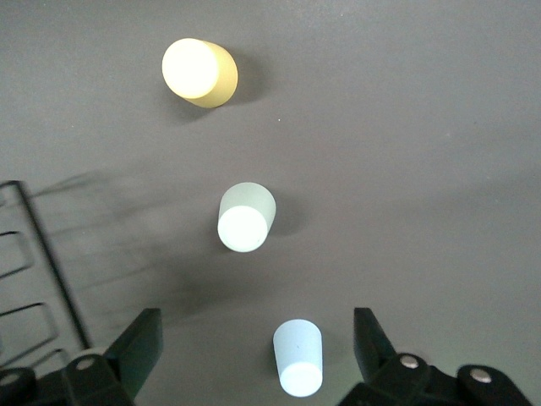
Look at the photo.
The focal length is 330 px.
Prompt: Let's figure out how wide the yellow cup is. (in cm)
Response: 6.1 cm

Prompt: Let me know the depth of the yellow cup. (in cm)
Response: 32.5 cm

